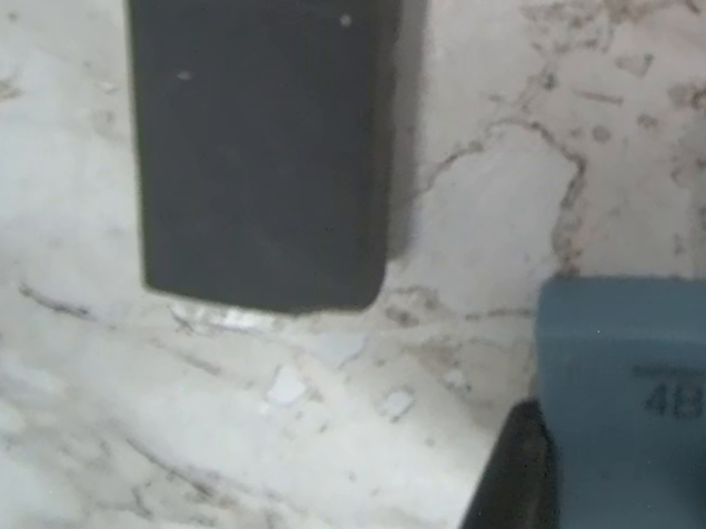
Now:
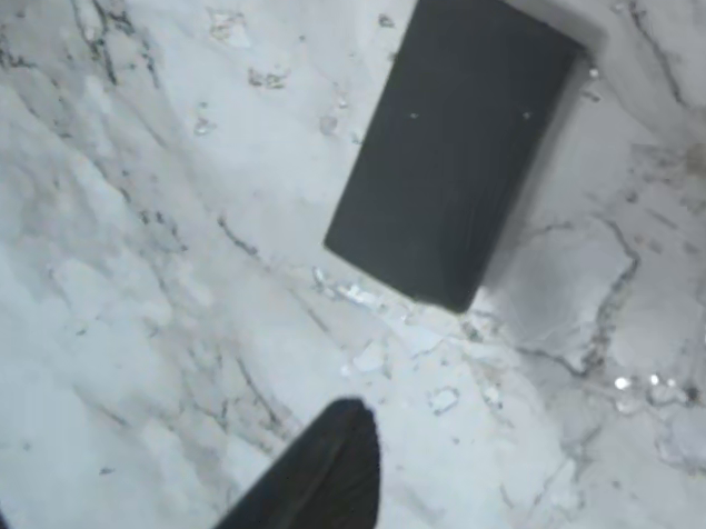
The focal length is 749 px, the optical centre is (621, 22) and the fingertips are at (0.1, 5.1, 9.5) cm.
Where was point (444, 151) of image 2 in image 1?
[245, 112]
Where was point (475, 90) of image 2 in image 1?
[256, 11]
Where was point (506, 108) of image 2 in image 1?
[312, 20]
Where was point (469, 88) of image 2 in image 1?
[247, 11]
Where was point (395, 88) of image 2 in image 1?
[141, 46]
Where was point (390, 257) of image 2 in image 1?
[238, 271]
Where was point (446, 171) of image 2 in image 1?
[260, 138]
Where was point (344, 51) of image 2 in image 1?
[78, 15]
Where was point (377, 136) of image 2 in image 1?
[146, 120]
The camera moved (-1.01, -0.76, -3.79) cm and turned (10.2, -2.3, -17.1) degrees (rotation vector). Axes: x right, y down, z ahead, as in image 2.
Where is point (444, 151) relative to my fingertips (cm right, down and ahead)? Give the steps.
In image 1: (245, 112)
Lens distortion: small
Without the rotation = (245, 112) rotated by (-10.2, 2.3, 17.1) degrees = (244, 134)
Disparity in x = 244 - 444 = -200 px
Pixels from centre = 244 - 621 = -377 px
Depth = (focal length * move right - pixels from centre * move ahead) / disparity = (749 * (-1.01) - (-377) * (-3.79)) / (-200) = (-756.49 - 1428.83) / (-200) = -2185.32 / (-200) = 10.9 cm
Right of the camera = (x - centre x) * depth / focal length = (444 - 621) * 10.9 / 749 = -2.6 cm
Down from the camera = (y - centre y) * depth / focal length = (151 - 22) * 10.9 / 749 = 1.9 cm
From the fingertips = (right, down, depth) - fingertips = (-2.6, 1.9, 10.9) - (0.1, 5.1, 9.5) = (-2.7, -3.2, 1.4) cm
Between the fingers? no
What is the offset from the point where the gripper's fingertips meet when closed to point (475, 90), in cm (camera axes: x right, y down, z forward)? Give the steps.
In image 1: (256, 11)
Lens distortion: small
Without the rotation = (256, 11) rotated by (-10.2, 2.3, 17.1) degrees = (291, 41)
Disparity in x = 291 - 475 = -184 px
Pixels from centre = 291 - 621 = -330 px
Depth = (focal length * move right - pixels from centre * move ahead) / disparity = (749 * (-1.01) - (-330) * (-3.79)) / (-184) = (-756.49 - 1250.7) / (-184) = -2007.19 / (-184) = 10.9 cm
Right of the camera = (x - centre x) * depth / focal length = (475 - 621) * 10.9 / 749 = -2.1 cm
Down from the camera = (y - centre y) * depth / focal length = (90 - 22) * 10.9 / 749 = 1.0 cm
From the fingertips = (right, down, depth) - fingertips = (-2.1, 1.0, 10.9) - (0.1, 5.1, 9.5) = (-2.2, -4.1, 1.4) cm
Between the fingers? no
